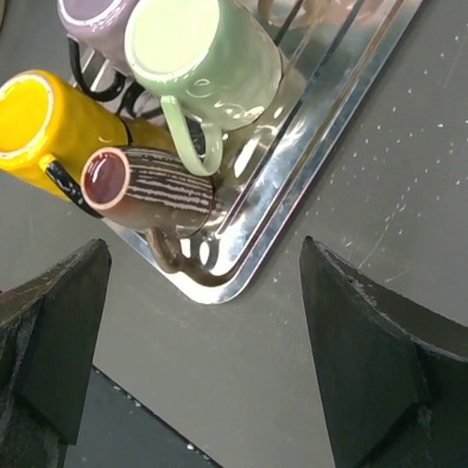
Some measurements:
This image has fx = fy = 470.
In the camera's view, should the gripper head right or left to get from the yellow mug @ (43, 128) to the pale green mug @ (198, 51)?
Right
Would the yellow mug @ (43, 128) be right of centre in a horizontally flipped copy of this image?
Yes
